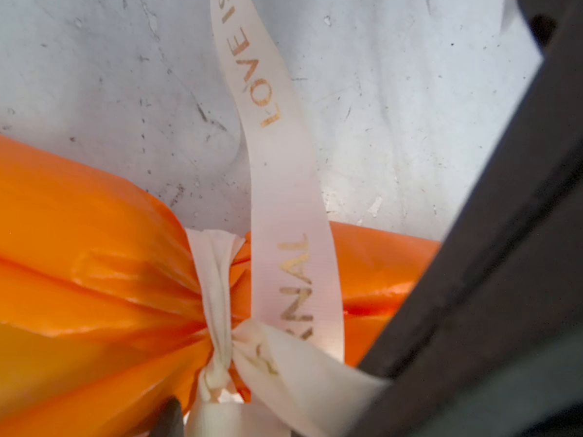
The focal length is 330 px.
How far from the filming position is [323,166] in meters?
0.16

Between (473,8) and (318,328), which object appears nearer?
(318,328)

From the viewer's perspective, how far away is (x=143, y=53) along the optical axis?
12.2 cm

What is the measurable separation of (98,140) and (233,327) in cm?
8.3

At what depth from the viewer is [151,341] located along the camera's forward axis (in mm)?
86

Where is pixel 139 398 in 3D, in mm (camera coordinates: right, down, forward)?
(-39, 43, 78)

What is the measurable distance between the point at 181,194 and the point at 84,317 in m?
0.06

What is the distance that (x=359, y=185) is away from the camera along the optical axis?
165 millimetres

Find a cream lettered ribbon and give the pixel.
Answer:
(287, 188)

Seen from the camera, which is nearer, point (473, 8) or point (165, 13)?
point (165, 13)

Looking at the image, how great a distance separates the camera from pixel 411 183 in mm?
177

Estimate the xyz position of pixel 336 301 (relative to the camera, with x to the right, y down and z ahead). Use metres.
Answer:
(0.012, 0.022, 0.093)

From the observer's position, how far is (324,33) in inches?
6.10

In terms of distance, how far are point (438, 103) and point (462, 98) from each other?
0.052 feet

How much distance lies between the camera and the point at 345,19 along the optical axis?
15.9 centimetres

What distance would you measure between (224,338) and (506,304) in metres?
0.07

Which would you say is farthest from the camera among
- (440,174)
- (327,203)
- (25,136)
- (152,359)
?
(440,174)

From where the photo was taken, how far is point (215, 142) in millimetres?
135
